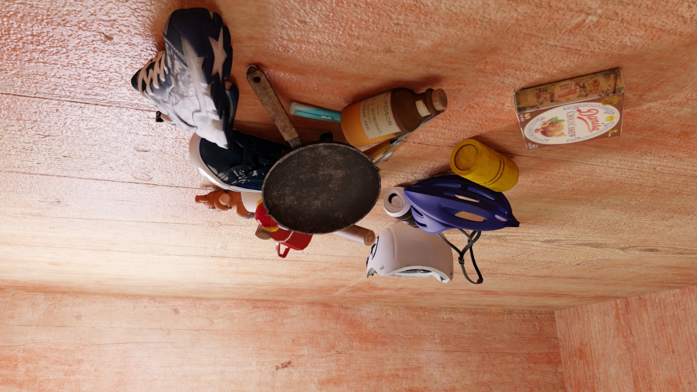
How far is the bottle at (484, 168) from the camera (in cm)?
94.7
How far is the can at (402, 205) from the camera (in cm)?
115.9
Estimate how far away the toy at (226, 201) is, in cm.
113.6
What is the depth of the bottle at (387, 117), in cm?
74.4
